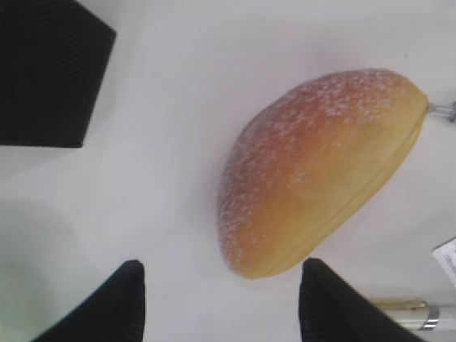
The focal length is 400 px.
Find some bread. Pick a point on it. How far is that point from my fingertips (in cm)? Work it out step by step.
Where the fingertips would meet: at (221, 288), depth ≈ 12.0 cm
Bread: at (320, 151), depth ≈ 17.4 cm
Forward = object depth − fingertip depth = 17.4 − 12.0 = 5.4 cm
Right of the fingertips ≈ 4.4 cm
Down from the fingertips ≈ -4.5 cm
Distance = √(forward² + right² + down²) = √(5.4² + 4.4² + (-4.5)²) = 8.3 cm
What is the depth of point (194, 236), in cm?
24.3
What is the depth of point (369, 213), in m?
0.223
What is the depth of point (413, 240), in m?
0.220
